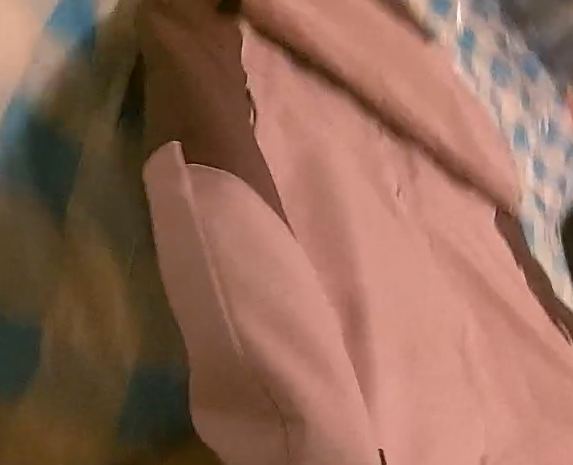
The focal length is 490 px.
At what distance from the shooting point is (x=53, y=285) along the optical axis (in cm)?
21.2

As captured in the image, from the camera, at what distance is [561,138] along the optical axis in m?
1.083

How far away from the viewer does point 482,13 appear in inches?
38.20

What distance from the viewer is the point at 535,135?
1.005 meters

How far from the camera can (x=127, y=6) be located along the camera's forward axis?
0.898 feet

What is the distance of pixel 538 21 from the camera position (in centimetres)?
120.3

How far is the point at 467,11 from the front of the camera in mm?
925

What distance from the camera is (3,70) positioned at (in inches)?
7.57

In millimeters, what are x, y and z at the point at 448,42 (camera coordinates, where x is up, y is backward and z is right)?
(362, -834, 284)

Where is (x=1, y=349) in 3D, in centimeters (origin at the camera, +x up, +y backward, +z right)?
(-4.5, -18.9, -12.7)

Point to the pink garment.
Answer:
(386, 206)
